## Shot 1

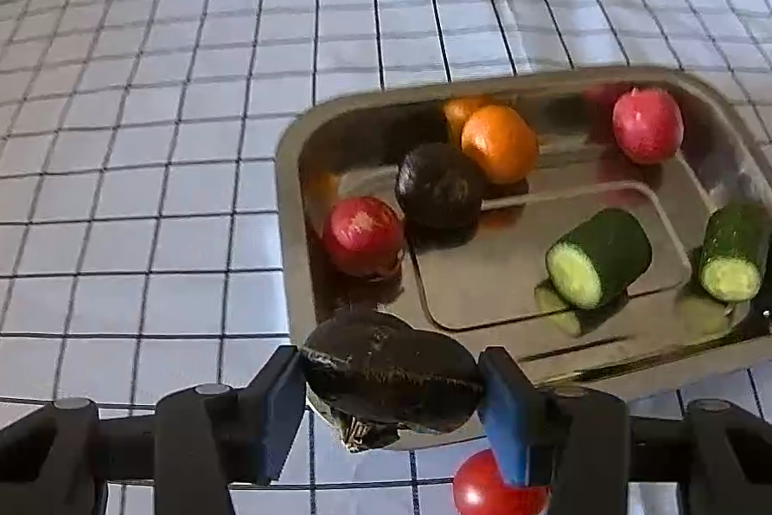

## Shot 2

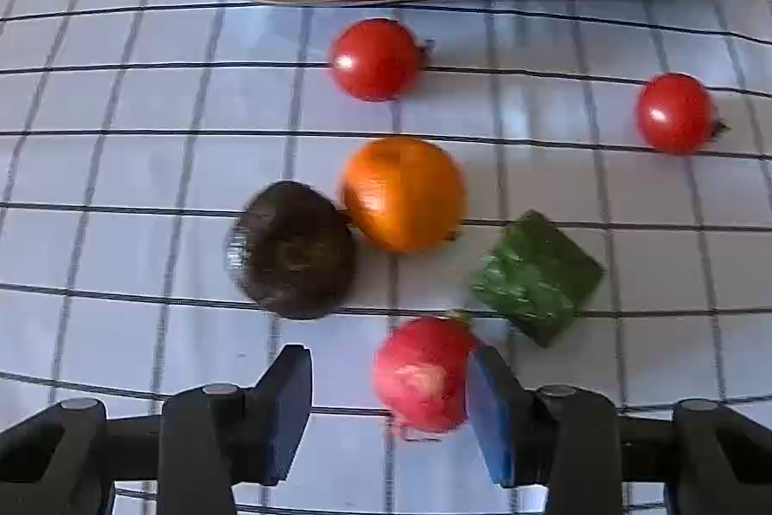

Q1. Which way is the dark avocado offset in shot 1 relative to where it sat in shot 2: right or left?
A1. Right

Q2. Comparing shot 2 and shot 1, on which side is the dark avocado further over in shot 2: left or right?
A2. Left

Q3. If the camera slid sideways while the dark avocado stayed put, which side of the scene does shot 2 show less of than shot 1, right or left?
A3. Left

